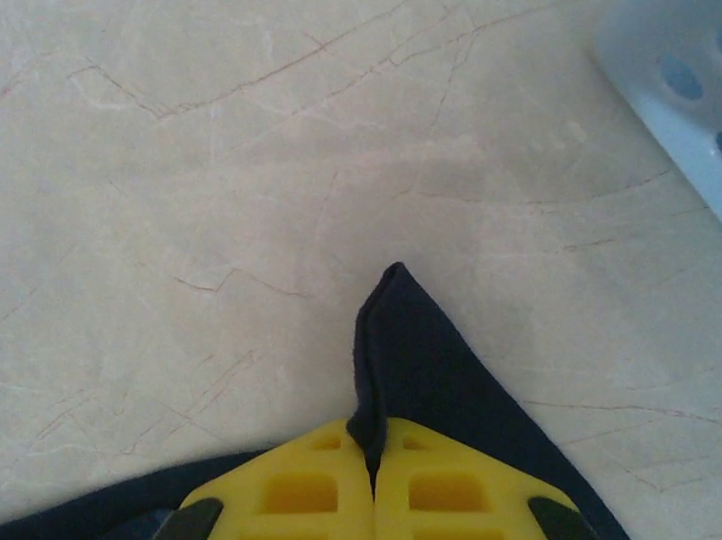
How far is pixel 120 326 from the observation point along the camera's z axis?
0.112 m

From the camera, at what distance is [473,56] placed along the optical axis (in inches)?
3.81

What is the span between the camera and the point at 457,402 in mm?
102

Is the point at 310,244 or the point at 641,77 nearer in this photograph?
the point at 641,77

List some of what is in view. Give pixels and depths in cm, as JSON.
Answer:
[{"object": "trousers", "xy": [432, 361], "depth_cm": 10.2}]

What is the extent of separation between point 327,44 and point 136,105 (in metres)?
0.044

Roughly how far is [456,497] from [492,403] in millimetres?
35

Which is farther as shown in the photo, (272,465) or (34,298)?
(34,298)

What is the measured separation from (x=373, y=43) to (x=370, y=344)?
6.3cm

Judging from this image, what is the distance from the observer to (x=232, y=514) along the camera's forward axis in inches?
2.38

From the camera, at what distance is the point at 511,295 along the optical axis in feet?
0.335

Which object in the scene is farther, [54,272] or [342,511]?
[54,272]

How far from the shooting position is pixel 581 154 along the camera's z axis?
9.7 cm

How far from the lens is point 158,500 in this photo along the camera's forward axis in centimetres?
11.6

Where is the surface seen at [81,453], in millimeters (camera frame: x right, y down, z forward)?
(-68, 45, 117)

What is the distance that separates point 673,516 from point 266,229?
10.9 cm

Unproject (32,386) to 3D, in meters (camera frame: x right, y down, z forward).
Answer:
(-0.079, 0.028, 0.116)

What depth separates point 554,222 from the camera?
0.099m
